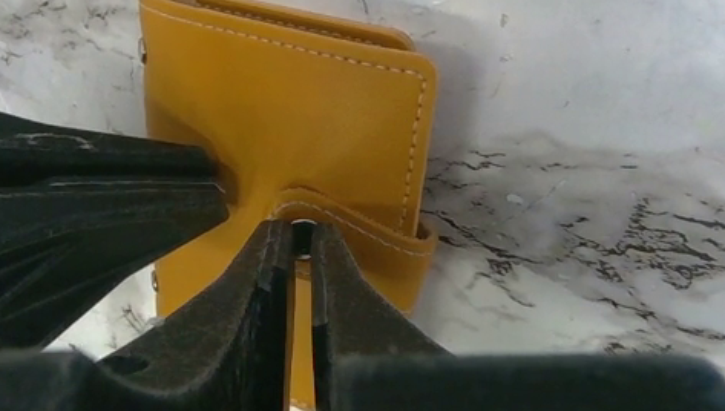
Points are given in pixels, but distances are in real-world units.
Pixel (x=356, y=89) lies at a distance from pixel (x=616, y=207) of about 0.06 meters.
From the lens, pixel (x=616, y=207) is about 0.14 meters away.
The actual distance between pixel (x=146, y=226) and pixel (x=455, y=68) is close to 0.07 meters.
